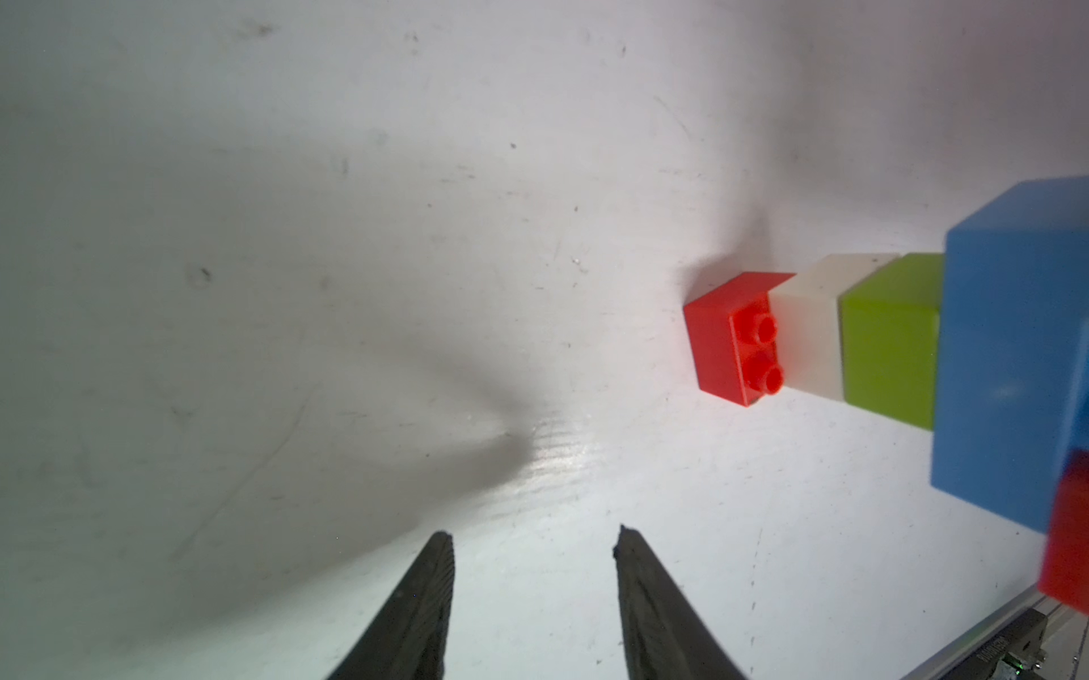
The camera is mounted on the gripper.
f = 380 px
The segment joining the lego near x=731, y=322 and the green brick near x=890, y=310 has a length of 3.4 cm.
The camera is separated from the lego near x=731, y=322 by 11.0 cm.
